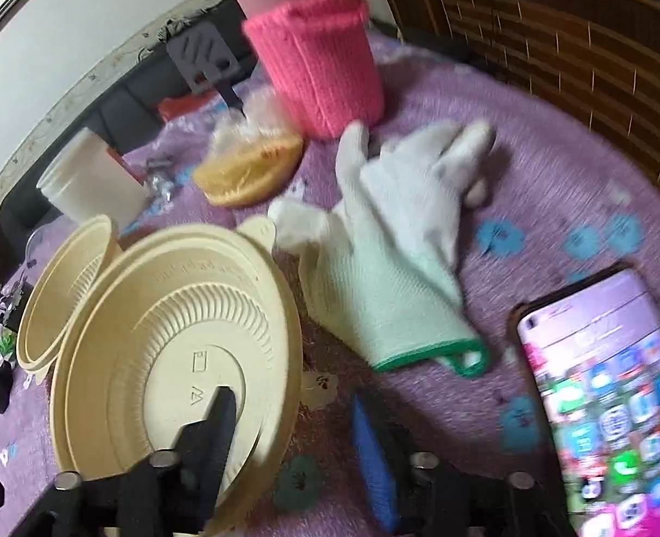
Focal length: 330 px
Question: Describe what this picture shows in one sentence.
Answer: A robot gripper is over a purple floral cloth holding beige plastic dishes, a white and pale green glove, a smartphone, a pink knitted-looking container and other items.

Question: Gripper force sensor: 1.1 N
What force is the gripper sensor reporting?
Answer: 1.1 N

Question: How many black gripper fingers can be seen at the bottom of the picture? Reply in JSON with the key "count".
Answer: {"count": 2}

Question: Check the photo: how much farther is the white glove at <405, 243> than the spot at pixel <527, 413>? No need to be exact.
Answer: By about 4 cm.

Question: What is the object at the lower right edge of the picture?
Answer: It is a smartphone with its screen on.

